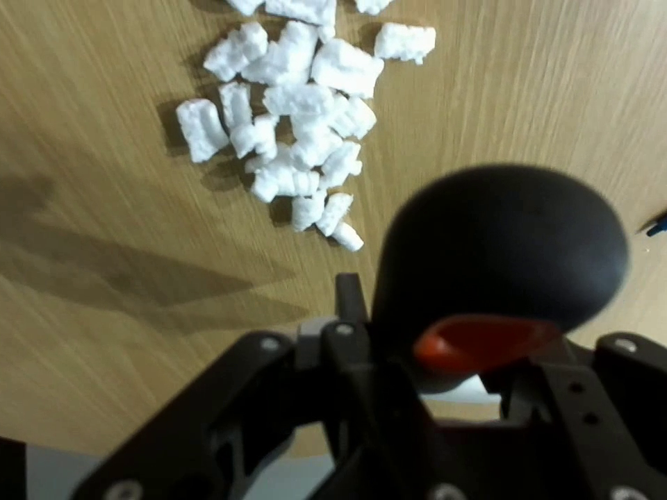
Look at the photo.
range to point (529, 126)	30.8 centimetres
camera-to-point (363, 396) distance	9.4 centimetres
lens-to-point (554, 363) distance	11.0 centimetres
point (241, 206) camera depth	29.3 centimetres
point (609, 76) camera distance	29.4 centimetres
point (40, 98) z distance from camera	21.8 centimetres
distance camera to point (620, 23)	26.9 centimetres
